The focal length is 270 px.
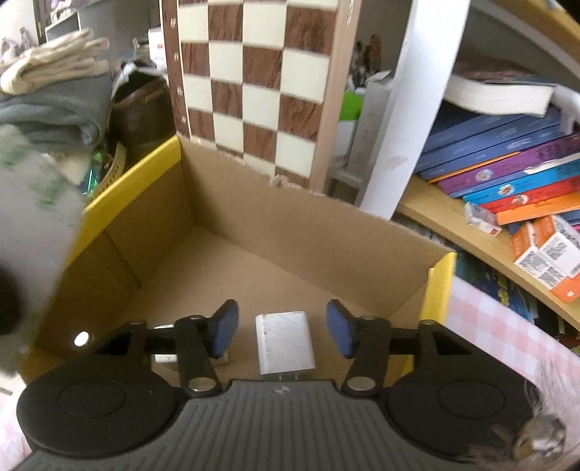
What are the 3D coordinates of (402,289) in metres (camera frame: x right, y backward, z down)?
(0.098, -0.202, 0.039)

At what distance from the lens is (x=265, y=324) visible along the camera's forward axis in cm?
20.8

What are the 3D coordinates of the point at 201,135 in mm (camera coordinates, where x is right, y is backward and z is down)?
(-71, -222, -95)

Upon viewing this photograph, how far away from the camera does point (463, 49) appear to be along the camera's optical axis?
0.939ft

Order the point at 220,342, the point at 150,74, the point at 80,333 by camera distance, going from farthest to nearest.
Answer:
1. the point at 150,74
2. the point at 80,333
3. the point at 220,342

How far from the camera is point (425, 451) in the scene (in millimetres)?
33

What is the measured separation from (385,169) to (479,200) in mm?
162

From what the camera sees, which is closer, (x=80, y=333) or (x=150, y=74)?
(x=80, y=333)

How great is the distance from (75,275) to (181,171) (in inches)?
5.15

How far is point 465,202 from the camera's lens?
0.307 metres

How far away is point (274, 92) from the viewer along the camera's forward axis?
0.160m

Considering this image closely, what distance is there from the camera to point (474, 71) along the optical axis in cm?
17.8

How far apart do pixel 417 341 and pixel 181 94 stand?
0.788 feet

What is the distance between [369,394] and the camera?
0.171ft

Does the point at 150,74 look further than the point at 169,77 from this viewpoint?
Yes

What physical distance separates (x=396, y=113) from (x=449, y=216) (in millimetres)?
158

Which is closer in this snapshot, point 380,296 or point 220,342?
point 220,342

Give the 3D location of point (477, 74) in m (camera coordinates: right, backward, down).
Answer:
(0.193, -0.173, -0.164)

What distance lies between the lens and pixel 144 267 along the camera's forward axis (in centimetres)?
24.0

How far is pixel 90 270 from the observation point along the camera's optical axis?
0.570ft

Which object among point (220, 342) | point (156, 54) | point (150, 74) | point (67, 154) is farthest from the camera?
point (156, 54)

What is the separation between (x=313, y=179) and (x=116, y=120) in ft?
0.770

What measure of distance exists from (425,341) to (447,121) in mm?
300
